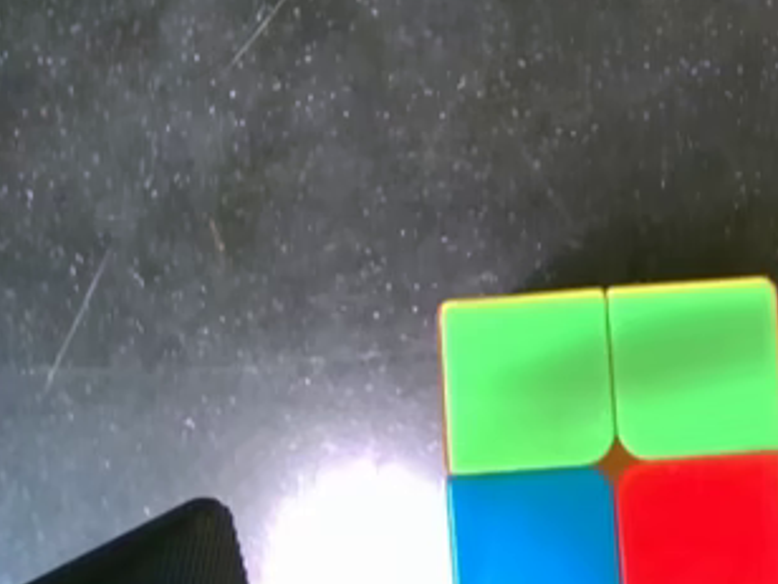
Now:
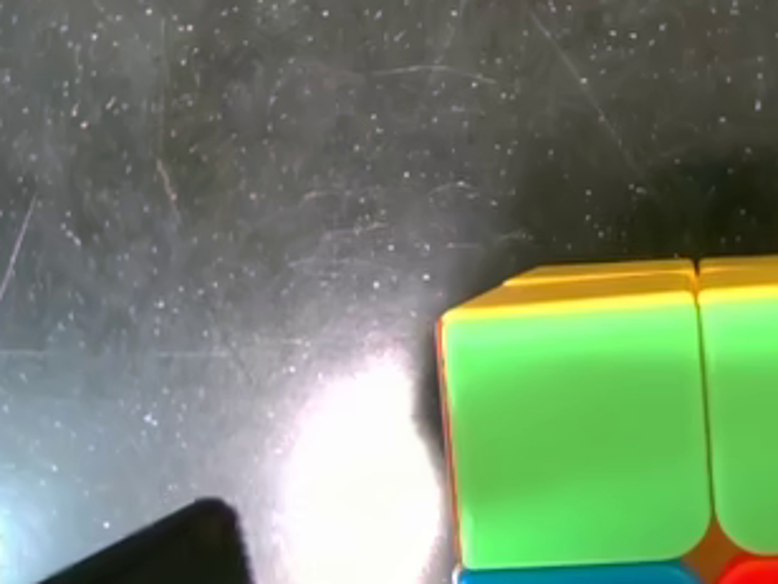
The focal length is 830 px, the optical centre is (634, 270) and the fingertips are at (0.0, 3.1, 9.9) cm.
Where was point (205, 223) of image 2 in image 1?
[245, 268]
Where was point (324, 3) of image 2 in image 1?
[345, 107]
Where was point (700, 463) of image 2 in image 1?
[607, 401]
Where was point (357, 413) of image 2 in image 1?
[357, 415]
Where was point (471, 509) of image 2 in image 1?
[456, 435]
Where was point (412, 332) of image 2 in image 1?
[403, 352]
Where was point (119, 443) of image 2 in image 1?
[163, 442]
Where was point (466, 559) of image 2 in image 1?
[452, 468]
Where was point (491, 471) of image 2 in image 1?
[471, 406]
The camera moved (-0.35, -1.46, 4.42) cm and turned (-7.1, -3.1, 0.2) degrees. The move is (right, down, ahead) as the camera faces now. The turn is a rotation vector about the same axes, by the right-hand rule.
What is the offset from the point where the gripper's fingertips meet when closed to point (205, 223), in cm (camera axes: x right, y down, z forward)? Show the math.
Same point in image 1: (245, 268)
Lens distortion: small
Corrected for the turn = (245, 268) rotated by (7.1, 3.1, -0.2) degrees = (296, 167)
Shift in x = 296 − 205 = 91 px
Pixels from centre = 296 − 634 = -338 px
Depth = (focal length × move right − pixels from centre × move ahead) ÷ shift = (830 × (-0.35) − (-338) × 4.42) ÷ 91 = (-290.5 − (-1493.96)) ÷ 91 = 1203.46 ÷ 91 = 13.2 cm
Right of the camera = (x − centre x) × depth ÷ focal length = (205 − 634) × 13.2 ÷ 830 = -6.8 cm
Down from the camera = (y − centre y) × depth ÷ focal length = (223 − 270) × 13.2 ÷ 830 = -0.7 cm
Offset = (right, down, depth) − fingertips = (-6.8, -0.7, 13.2) − (0.0, 3.1, 9.9) = (-6.8, -3.8, 3.3) cm
Would closing now pinch that exact spot? no
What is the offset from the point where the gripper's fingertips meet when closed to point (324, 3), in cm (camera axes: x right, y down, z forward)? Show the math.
Same point in image 1: (345, 107)
Lens distortion: small
Corrected for the turn = (345, 107) rotated by (7.1, 3.1, -0.2) degrees = (385, 2)
Shift in x = 385 − 324 = 61 px
Pixels from centre = 385 − 634 = -249 px
Depth = (focal length × move right − pixels from centre × move ahead) ÷ shift = (830 × (-0.35) − (-249) × 4.42) ÷ 61 = (-290.5 − (-1100.58)) ÷ 61 = 810.08 ÷ 61 = 13.3 cm
Right of the camera = (x − centre x) × depth ÷ focal length = (324 − 634) × 13.3 ÷ 830 = -5.0 cm
Down from the camera = (y − centre y) × depth ÷ focal length = (3 − 270) × 13.3 ÷ 830 = -4.3 cm
Offset = (right, down, depth) − fingertips = (-5.0, -4.3, 13.3) − (0.0, 3.1, 9.9) = (-5.0, -7.4, 3.4) cm
Would closing now pinch that exact spot? no
